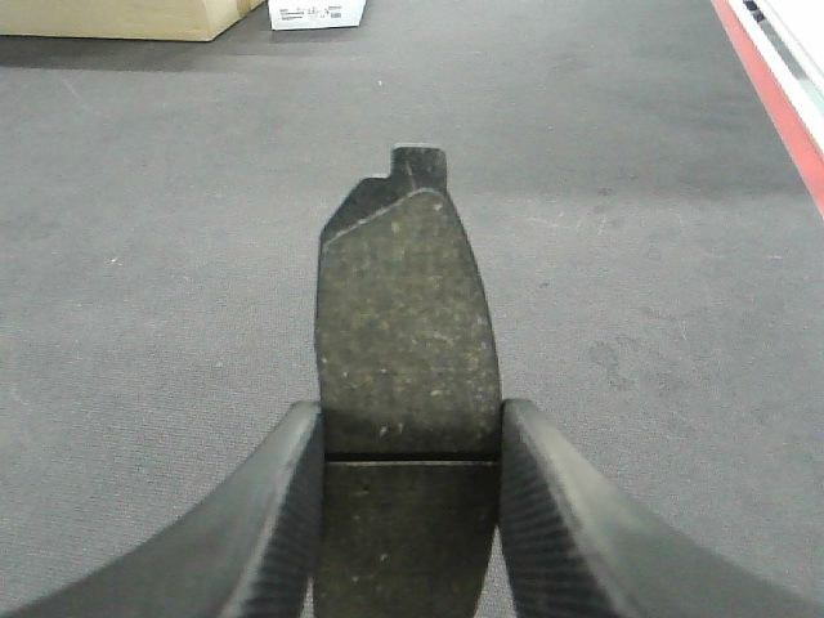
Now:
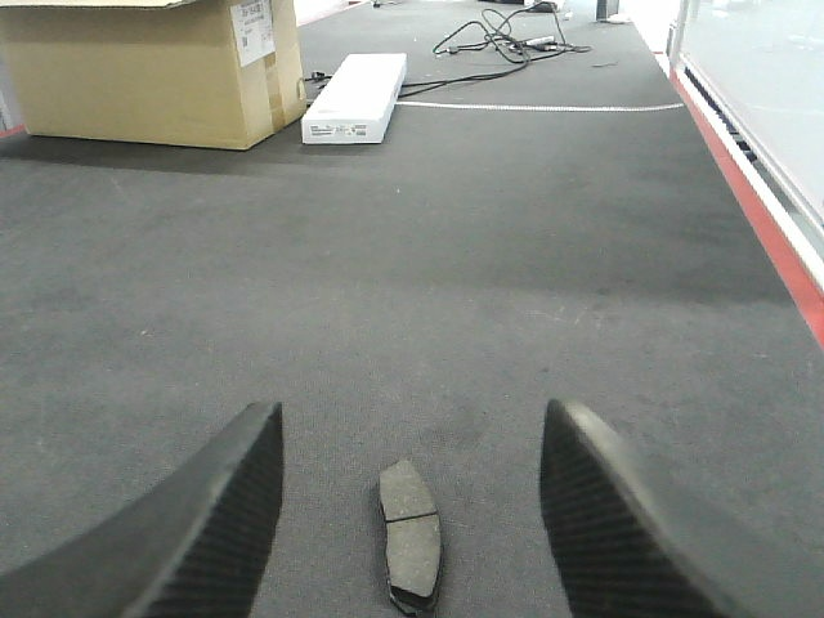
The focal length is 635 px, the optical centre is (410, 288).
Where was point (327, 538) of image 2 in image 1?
hidden
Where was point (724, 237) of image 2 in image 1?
[735, 122]
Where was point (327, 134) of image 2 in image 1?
[298, 18]
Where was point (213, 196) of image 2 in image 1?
[177, 98]
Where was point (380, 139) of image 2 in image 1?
[357, 21]
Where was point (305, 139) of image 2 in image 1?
[275, 25]
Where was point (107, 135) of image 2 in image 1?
[56, 31]
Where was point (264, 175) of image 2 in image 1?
[232, 71]
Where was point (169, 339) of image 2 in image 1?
[141, 267]
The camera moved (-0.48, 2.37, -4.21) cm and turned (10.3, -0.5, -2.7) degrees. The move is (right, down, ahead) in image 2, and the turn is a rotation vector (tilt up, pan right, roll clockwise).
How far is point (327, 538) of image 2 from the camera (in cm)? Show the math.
Same point in image 1: hidden, so can't triangulate
Depth ~ 40.1 cm
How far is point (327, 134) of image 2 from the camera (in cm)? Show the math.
Same point in image 1: (298, 18)
Lens distortion: small
With the camera's turn undone = (298, 18) rotated by (-10.3, 0.5, 2.7) degrees = (319, 140)
Disparity in x = 319 - 327 = -8 px, too small to triangulate
Depth ~ 109.8 cm
